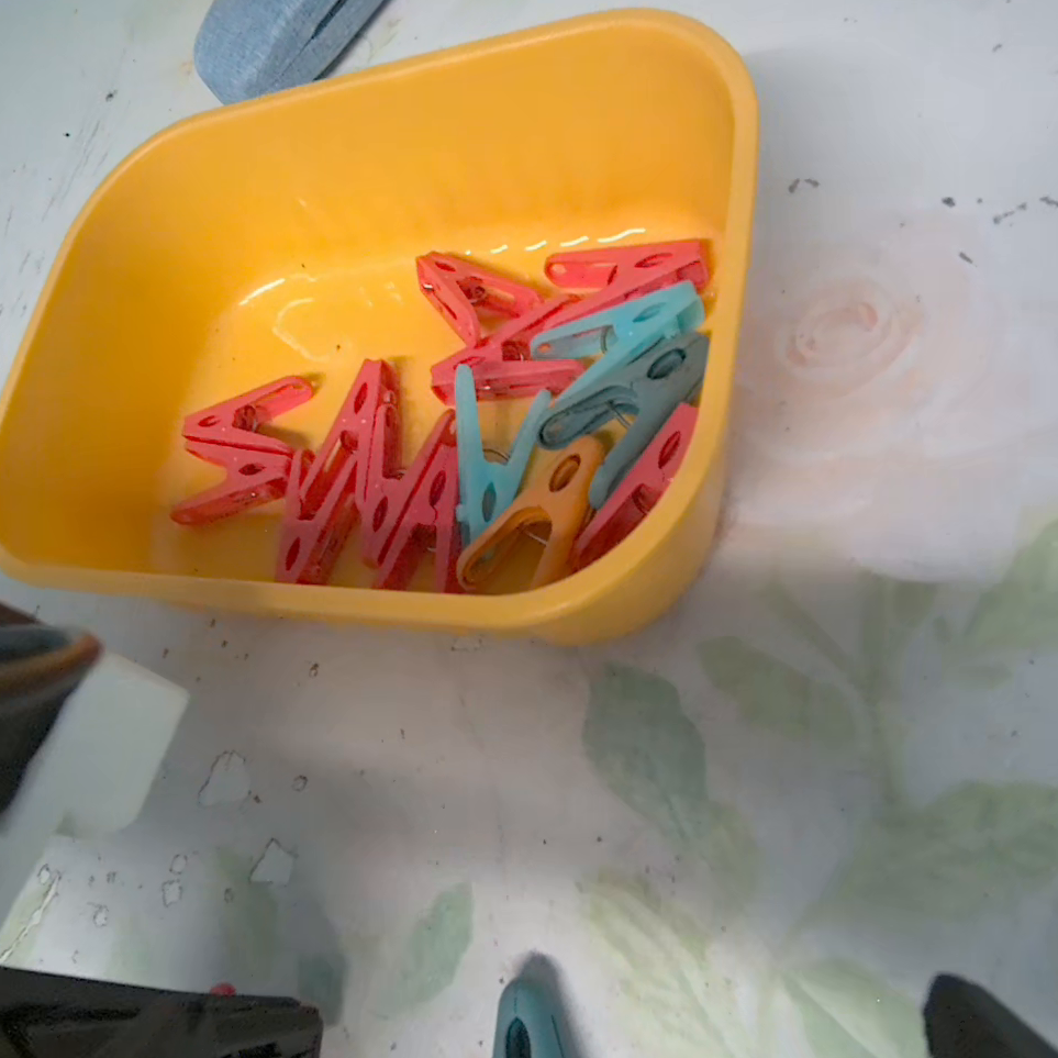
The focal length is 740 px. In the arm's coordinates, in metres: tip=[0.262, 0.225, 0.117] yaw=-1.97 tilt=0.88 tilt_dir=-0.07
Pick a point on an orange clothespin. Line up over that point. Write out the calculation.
Orange clothespin: pixel (548, 508)
Spot straight below the gripper: (705, 960)
Gap right in the image ~ -0.036 m
Gap up in the image ~ 0.116 m
Image right, in the arm's axes = (cos(yaw), sin(yaw)) = (cos(-1.97), sin(-1.97)) = (-0.389, -0.921)
Image up, in the arm's axes = (-sin(yaw), cos(yaw)) = (0.921, -0.389)
Move = gap right * image right + gap up * image up = -0.036 * (-0.389, -0.921) + 0.116 * (0.921, -0.389) = (0.121, -0.012) m
New position = tip + move = (0.262, 0.225) + (0.121, -0.012) = (0.383, 0.213) m
Length of the move = sqrt(0.121**2 + (-0.012)**2) = 0.122 m
Lined up before the move (within 0.02 m)? 0.122 >= 0.02, so no
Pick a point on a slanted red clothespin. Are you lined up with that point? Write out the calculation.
Slanted red clothespin: pixel (225, 440)
Spot straight below the gripper: (705, 960)
Gap right in the image ~ -0.170 m
Gap up in the image ~ 0.167 m
Image right, in the arm's axes = (cos(yaw), sin(yaw)) = (cos(-1.97), sin(-1.97)) = (-0.389, -0.921)
Image up, in the arm's axes = (-sin(yaw), cos(yaw)) = (0.921, -0.389)
Move = gap right * image right + gap up * image up = -0.170 * (-0.389, -0.921) + 0.167 * (0.921, -0.389) = (0.220, 0.092) m
New position = tip + move = (0.262, 0.225) + (0.220, 0.092) = (0.482, 0.317) m
Length of the move = sqrt(0.220**2 + 0.092**2) = 0.238 m
Lined up (within 0.02 m)? 0.238 >= 0.02, so no
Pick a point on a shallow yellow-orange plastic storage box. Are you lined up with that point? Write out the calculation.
Shallow yellow-orange plastic storage box: pixel (541, 142)
Spot straight below the gripper: (705, 960)
Gap right in the image ~ -0.030 m
Gap up in the image ~ 0.228 m
Image right, in the arm's axes = (cos(yaw), sin(yaw)) = (cos(-1.97), sin(-1.97)) = (-0.389, -0.921)
Image up, in the arm's axes = (-sin(yaw), cos(yaw)) = (0.921, -0.389)
Move = gap right * image right + gap up * image up = -0.030 * (-0.389, -0.921) + 0.228 * (0.921, -0.389) = (0.222, -0.061) m
New position = tip + move = (0.262, 0.225) + (0.222, -0.061) = (0.484, 0.164) m
Length of the move = sqrt(0.222**2 + (-0.061)**2) = 0.230 m
Lined up (within 0.02 m)? 0.230 >= 0.02, so no
